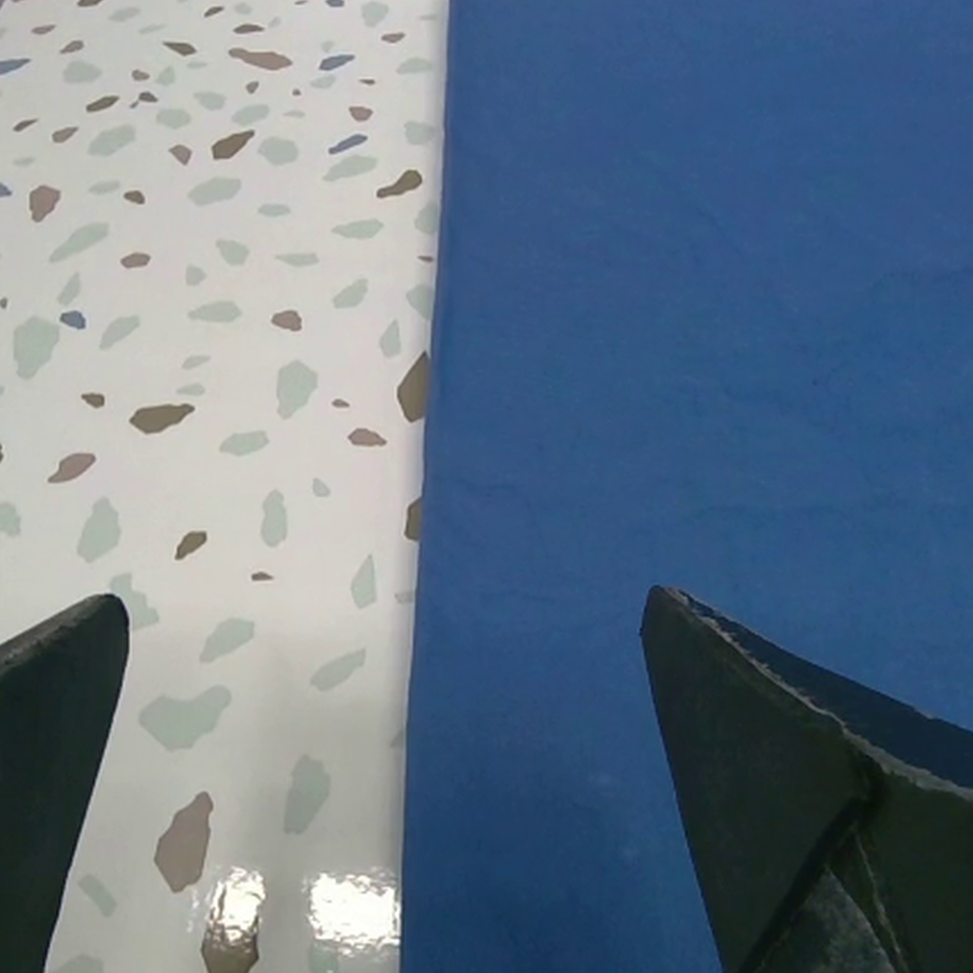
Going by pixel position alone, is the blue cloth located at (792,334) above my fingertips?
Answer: Yes
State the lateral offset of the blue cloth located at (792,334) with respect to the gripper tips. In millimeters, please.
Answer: Right: 116 millimetres
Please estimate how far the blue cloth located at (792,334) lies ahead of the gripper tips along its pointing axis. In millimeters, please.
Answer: 125 millimetres
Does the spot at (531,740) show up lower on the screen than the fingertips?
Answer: Yes
